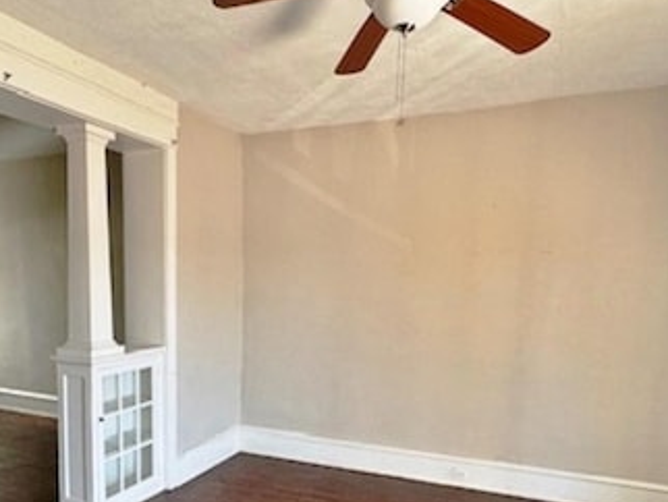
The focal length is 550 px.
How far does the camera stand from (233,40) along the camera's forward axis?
2.88 meters

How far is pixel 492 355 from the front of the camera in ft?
12.8

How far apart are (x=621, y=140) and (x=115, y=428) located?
362 centimetres

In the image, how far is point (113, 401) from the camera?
10.6ft

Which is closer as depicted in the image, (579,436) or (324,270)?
(579,436)

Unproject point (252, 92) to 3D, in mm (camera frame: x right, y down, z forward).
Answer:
(-526, -939, 3624)

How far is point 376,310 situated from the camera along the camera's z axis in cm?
422

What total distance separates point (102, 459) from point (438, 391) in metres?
2.37

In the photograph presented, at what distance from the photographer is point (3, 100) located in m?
2.76

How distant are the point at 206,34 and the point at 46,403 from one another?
436cm

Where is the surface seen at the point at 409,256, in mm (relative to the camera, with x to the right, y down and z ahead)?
(536, 78, 4171)

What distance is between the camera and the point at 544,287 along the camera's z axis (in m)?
3.84

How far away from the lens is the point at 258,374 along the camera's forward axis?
178 inches

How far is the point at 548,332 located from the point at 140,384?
9.01 ft

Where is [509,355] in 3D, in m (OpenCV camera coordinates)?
(1.19, 0.75, 3.87)

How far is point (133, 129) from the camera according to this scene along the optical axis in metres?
3.38

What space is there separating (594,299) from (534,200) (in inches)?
29.7

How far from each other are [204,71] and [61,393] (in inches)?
80.3

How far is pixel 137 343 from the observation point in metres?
3.73
